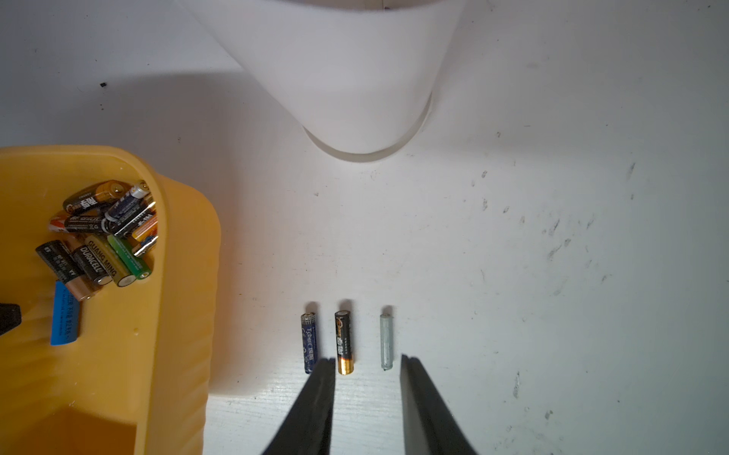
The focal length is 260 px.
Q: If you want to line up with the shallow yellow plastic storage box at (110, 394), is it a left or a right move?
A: left
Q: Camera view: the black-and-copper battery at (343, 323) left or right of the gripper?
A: Easy: left.
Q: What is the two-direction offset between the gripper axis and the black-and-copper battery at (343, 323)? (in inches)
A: To line the gripper up with the black-and-copper battery at (343, 323) in its own frame, it should move 0.8 inches left and 3.3 inches down.
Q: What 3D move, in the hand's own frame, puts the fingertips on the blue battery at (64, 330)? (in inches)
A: Measured from the fingertips in the end effector's frame, the blue battery at (64, 330) lies 10.9 inches left, 3.9 inches down and 4.1 inches forward.
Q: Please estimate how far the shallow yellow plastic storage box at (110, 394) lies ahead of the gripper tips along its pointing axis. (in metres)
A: 0.089 metres from the fingertips.
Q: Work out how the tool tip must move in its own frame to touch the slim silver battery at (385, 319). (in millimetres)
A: Measured from the fingertips in the gripper's own frame, the slim silver battery at (385, 319) lies 18 millimetres right, 80 millimetres down and 103 millimetres forward.
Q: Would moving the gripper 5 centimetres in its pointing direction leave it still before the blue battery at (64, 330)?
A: Yes.
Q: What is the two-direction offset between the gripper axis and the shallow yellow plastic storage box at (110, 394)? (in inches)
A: Move the gripper 9.8 inches left and 6.3 inches down.
